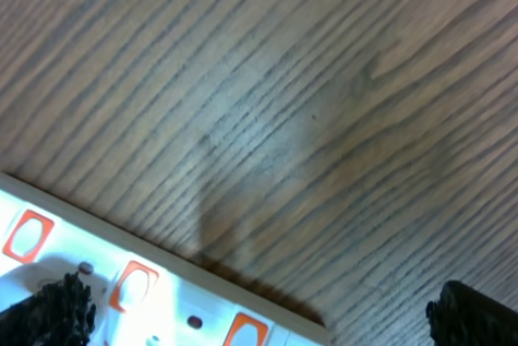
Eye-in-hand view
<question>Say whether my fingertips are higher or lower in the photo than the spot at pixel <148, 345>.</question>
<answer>The fingertips are higher in the photo.</answer>
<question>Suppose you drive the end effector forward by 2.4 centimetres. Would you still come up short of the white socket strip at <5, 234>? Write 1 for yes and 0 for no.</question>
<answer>1</answer>
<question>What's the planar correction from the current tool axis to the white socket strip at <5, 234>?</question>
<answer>Move 11.8 centimetres left and 2.1 centimetres down.</answer>
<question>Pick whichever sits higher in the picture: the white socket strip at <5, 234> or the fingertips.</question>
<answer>The white socket strip at <5, 234> is higher in the picture.</answer>
